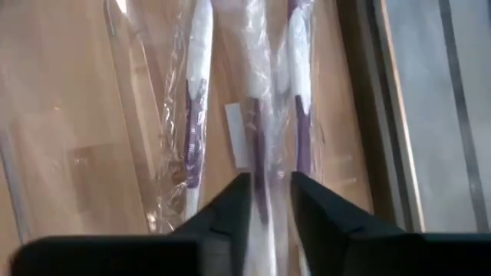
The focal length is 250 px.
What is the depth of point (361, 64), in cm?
16.8
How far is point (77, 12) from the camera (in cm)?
13.2
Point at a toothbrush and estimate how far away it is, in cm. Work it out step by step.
Pixel: (202, 24)
Opposite edges: (186, 109), (206, 110)
Span in pixels = sqrt((206 - 186)^2 + (110 - 109)^2) = 20 px
True span: about 1.2 cm
Depth = focal length * true span / span in pixels = 250 * 1.2 / 20 = 15.0 cm
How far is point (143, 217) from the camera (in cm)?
13.8
